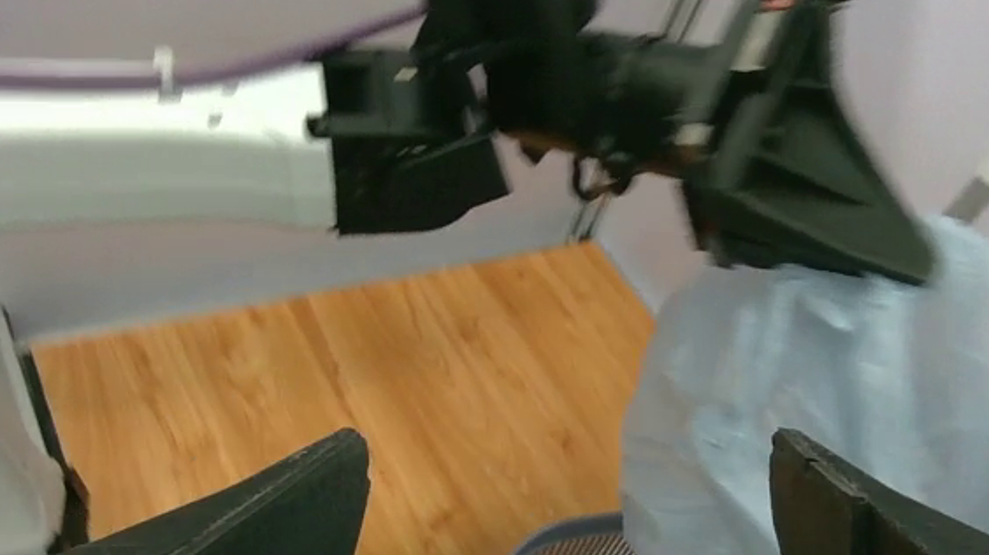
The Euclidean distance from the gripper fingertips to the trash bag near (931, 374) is 0.174 meters.
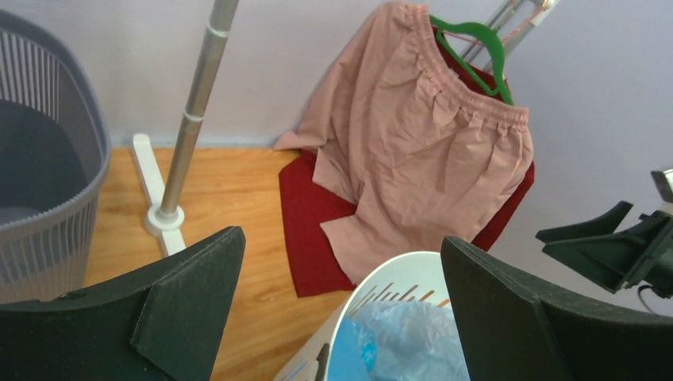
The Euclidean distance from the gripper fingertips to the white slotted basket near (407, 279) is 0.312 meters.
